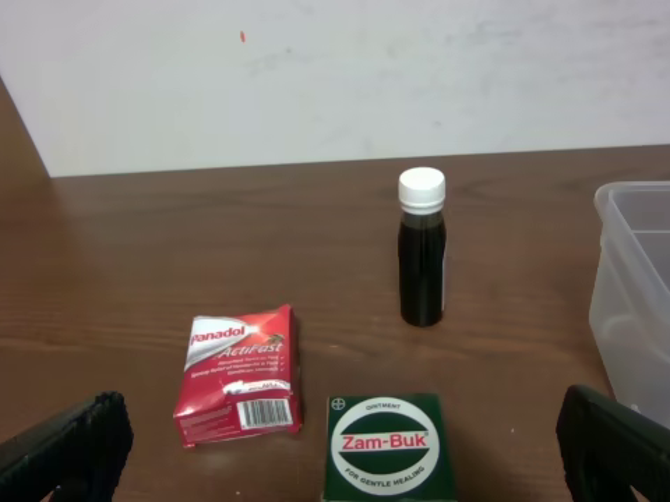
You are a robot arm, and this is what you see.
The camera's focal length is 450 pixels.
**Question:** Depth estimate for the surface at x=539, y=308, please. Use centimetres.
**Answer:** Approx. 34.1 cm

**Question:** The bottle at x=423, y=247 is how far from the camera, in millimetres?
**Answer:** Approx. 304 mm

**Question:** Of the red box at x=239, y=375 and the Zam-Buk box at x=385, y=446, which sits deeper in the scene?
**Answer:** The red box

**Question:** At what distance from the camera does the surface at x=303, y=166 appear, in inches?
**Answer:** Approx. 24.3 in

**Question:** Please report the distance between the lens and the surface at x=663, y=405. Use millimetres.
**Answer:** Approx. 227 mm

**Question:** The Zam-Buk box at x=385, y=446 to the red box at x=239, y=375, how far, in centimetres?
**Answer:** Approx. 9.5 cm

